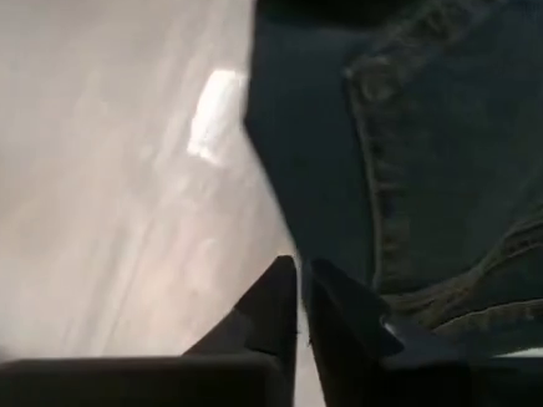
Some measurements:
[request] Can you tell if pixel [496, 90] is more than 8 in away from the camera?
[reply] Yes
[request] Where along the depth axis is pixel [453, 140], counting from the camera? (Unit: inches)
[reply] Estimated at 10.2 in.
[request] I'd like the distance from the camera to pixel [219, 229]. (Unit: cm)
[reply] About 27.0 cm.
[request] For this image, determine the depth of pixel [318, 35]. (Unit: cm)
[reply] Estimated at 25.8 cm.
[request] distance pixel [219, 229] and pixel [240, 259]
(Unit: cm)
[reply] Just about 2.5 cm.
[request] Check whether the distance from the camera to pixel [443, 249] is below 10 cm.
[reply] No
